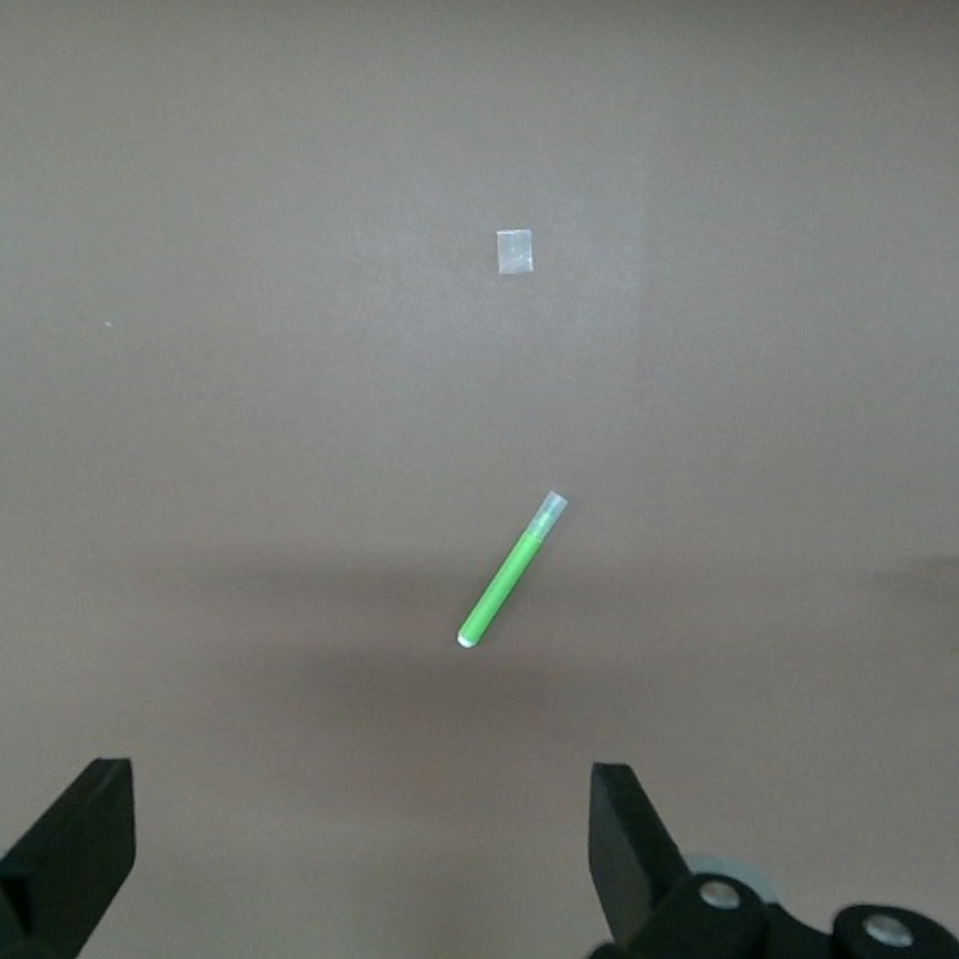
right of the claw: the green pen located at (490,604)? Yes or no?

yes

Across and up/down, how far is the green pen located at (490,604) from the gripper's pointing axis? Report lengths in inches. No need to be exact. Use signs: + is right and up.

[3, -2]

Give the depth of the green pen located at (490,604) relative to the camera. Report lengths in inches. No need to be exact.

22

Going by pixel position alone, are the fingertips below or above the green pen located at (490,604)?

below

